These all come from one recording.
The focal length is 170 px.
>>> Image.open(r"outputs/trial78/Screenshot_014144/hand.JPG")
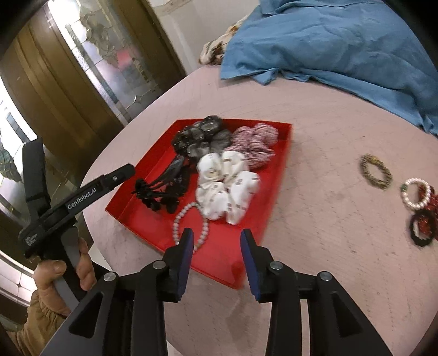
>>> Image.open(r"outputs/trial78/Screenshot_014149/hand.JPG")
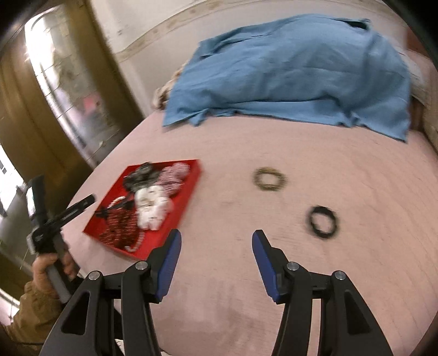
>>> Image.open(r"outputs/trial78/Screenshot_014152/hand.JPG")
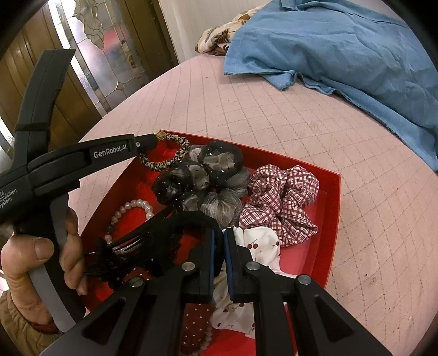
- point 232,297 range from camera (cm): 6.4
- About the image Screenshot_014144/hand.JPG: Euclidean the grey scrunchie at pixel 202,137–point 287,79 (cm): 37.9
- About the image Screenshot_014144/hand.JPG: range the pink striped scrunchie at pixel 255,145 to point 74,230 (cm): 25.3
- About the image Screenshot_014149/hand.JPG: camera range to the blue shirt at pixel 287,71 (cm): 38.9
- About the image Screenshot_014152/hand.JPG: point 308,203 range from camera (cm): 14.0
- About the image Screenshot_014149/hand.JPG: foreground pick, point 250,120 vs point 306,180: point 306,180
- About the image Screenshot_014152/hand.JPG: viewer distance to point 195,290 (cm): 6.6
